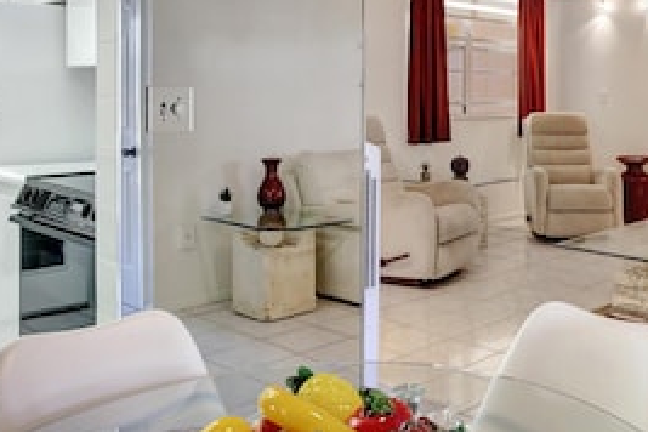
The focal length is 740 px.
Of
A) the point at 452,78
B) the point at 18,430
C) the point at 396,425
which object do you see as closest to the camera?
the point at 396,425

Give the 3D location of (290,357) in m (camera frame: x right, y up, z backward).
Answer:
(-0.09, -0.46, -2.63)

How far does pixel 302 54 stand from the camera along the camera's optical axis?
2.61m

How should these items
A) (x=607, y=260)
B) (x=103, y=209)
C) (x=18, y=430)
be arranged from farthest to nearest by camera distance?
(x=607, y=260)
(x=103, y=209)
(x=18, y=430)

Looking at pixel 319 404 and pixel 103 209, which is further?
pixel 103 209

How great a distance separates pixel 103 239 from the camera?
7.73ft

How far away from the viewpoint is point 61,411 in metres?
1.71

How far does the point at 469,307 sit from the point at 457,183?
4.58 ft

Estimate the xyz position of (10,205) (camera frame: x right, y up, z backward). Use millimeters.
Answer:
(-956, 54, -2638)

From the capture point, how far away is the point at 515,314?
422 cm

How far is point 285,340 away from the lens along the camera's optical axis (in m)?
2.67

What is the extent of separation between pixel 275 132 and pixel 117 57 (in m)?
0.57

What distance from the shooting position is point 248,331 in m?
2.61

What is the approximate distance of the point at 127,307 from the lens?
2.32 meters

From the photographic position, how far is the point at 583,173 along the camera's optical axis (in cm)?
621

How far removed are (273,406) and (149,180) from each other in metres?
1.37

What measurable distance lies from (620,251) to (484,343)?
0.86 meters

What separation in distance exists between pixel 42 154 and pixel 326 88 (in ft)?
3.18

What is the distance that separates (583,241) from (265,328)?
212 cm

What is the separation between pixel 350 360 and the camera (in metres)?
2.76

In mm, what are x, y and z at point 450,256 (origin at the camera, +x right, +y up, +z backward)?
(865, -270, -5014)

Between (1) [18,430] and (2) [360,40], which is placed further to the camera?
(2) [360,40]

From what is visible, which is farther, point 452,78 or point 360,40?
point 452,78
